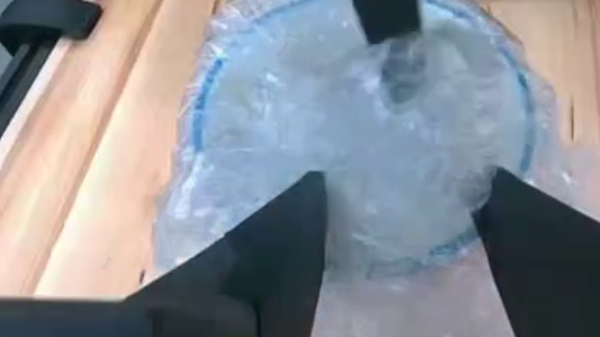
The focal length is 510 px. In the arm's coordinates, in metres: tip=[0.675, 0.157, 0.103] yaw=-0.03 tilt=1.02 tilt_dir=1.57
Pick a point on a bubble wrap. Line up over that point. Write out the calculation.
Bubble wrap: at (359, 157)
Spot straight below the gripper: (406, 189)
Gap right in the image ≈ -0.010 m
Gap up in the image ≈ 0.004 m
Image right, in the arm's axes = (cos(yaw), sin(yaw)) = (cos(-0.03), sin(-0.03)) = (1.000, -0.030)
Image up, in the arm's axes = (-sin(yaw), cos(yaw)) = (0.030, 1.000)
Move = gap right × image right + gap up × image up = -0.010 × (1.000, -0.030) + 0.004 × (0.030, 1.000) = (-0.010, 0.004) m
New position = tip + move = (0.675, 0.157) + (-0.010, 0.004) = (0.665, 0.161) m
Distance to move = √((-0.010)² + 0.004²) = 0.011 m
Lined up to begin with (within 0.02 m)? 0.011 < 0.02, so yes
